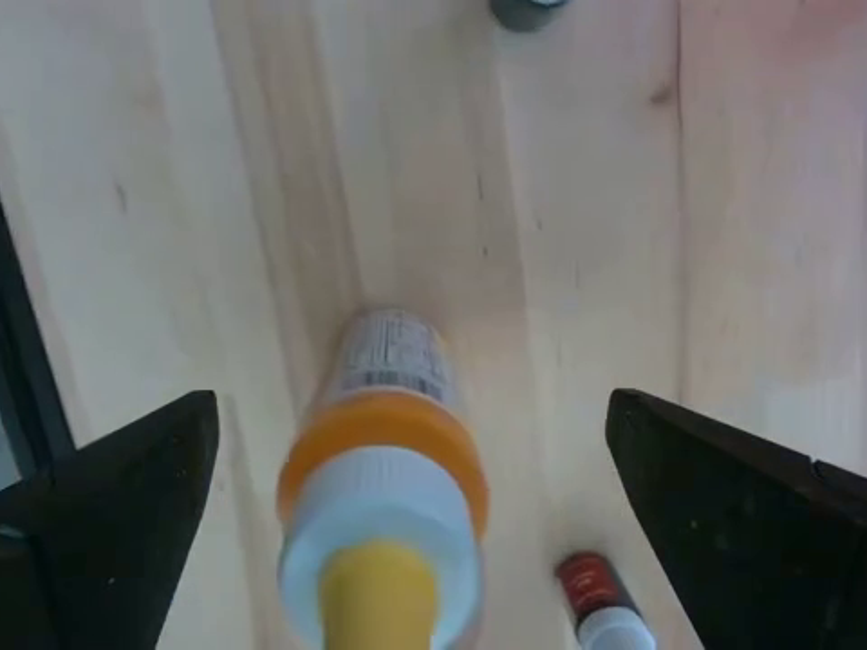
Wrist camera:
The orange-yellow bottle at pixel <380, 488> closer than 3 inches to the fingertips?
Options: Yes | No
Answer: Yes
